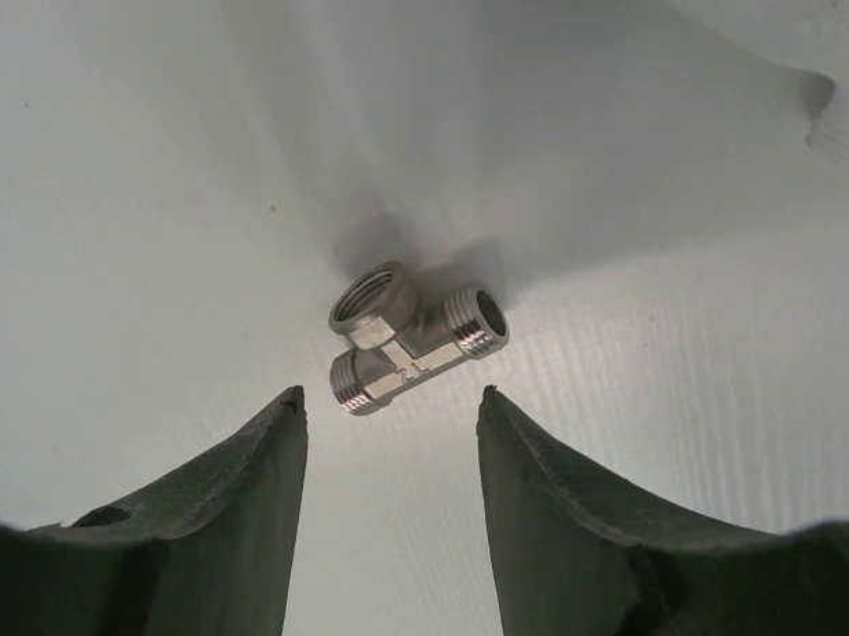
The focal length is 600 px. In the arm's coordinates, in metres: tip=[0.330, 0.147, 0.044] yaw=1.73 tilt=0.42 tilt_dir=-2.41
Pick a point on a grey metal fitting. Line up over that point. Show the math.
Grey metal fitting: at (412, 343)
Spot straight below the gripper: (406, 363)
Gap right in the picture ≈ 0.002 m
Gap up in the picture ≈ 0.006 m
Picture right, in the arm's axes = (cos(yaw), sin(yaw)) = (cos(1.73), sin(1.73)) = (-0.159, 0.987)
Picture up, in the arm's axes = (-sin(yaw), cos(yaw)) = (-0.987, -0.159)
Move = gap right × picture right + gap up × picture up = 0.002 × (-0.159, 0.987) + 0.006 × (-0.987, -0.159) = (-0.006, 0.001) m
Goal = tip + move = (0.330, 0.147) + (-0.006, 0.001) = (0.324, 0.148) m
Length of the move = √((-0.006)² + 0.001²) = 0.006 m
Lined up before moving (within 0.02 m)? 0.006 < 0.02, so yes
